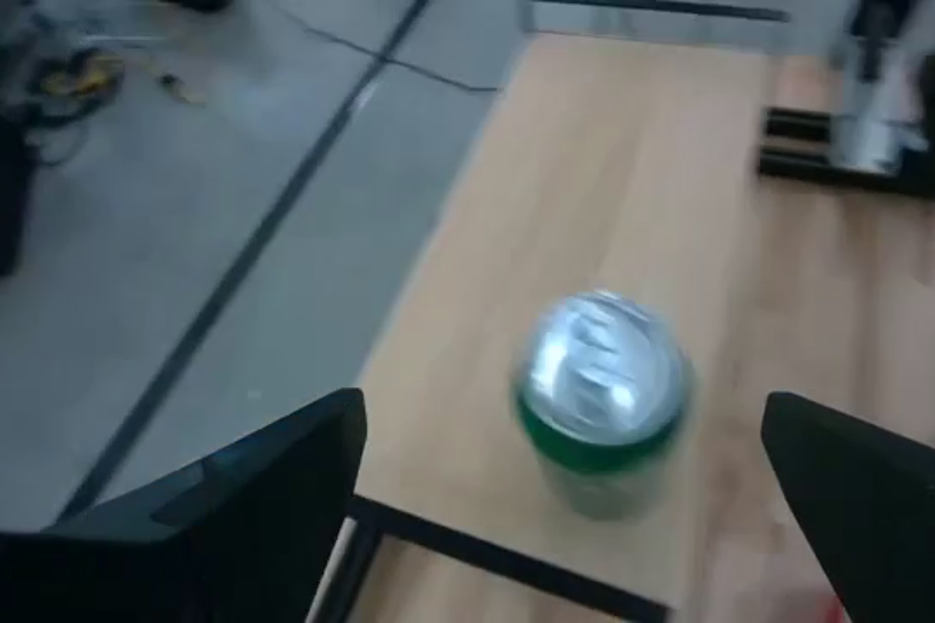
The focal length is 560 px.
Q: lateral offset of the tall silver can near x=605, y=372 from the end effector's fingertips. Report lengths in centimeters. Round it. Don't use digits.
right: two centimetres
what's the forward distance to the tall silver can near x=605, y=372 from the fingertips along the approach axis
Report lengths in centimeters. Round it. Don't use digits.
seven centimetres
